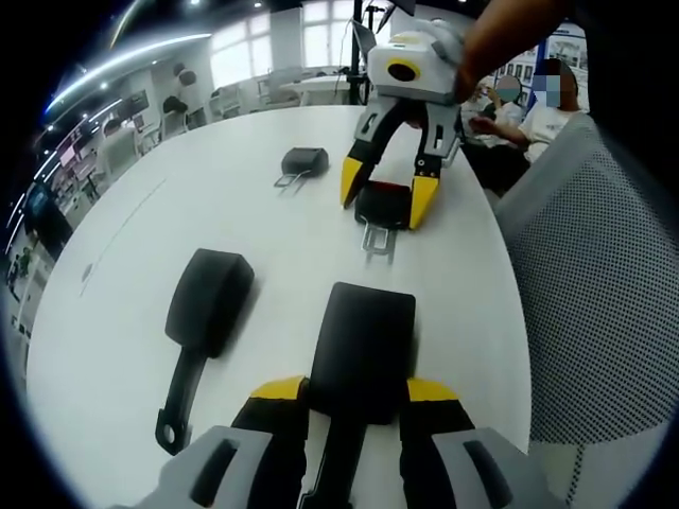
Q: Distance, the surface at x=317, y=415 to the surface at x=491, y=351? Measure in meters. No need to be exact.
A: Estimated: 0.12 meters.
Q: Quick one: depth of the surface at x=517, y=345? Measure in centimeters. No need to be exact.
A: Around 13 centimeters.
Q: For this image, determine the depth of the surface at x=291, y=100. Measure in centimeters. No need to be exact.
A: It's 269 centimeters away.
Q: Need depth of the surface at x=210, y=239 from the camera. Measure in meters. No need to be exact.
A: I'd say 0.20 meters.
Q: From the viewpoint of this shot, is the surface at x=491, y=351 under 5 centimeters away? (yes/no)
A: no
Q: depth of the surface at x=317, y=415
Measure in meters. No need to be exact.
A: The surface at x=317, y=415 sits about 0.11 meters away.
